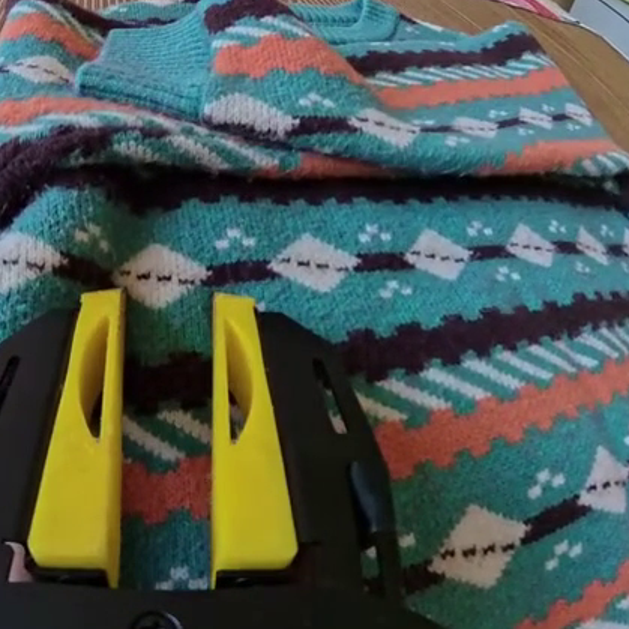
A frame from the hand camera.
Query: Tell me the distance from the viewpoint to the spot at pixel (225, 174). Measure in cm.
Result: Roughly 24.0 centimetres.
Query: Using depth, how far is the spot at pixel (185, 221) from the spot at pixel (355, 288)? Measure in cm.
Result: Somewhere around 10.0 centimetres.
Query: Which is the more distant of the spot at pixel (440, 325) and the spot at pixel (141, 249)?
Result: The spot at pixel (440, 325) is the farther one.
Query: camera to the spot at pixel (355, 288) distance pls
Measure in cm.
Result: Roughly 24.0 centimetres.
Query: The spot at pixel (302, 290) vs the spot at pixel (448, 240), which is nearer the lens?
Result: The spot at pixel (302, 290).
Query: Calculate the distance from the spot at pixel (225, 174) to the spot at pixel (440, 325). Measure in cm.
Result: They're about 15.1 centimetres apart.
